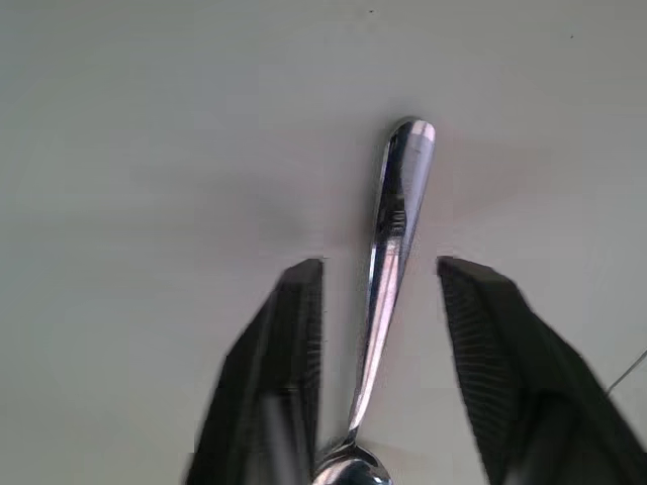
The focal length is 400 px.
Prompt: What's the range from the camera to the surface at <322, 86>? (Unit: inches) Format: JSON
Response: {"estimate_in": 3.7}

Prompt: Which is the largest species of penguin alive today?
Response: The emperor penguin is the largest living penguin species.

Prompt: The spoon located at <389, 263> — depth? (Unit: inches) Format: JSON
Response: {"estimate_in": 4.4}

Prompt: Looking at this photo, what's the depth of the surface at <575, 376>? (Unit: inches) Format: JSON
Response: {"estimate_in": 2.5}

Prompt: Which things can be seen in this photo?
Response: A spoon, two black gripper fingers, a pale surface

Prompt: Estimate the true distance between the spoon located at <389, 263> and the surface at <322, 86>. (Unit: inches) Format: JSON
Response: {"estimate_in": 2.0}

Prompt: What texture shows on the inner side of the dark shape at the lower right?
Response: It has a row of fine parallel ridges.

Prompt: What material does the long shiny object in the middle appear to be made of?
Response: Polished metal

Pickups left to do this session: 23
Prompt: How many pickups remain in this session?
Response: There are 23 pickups left to do.

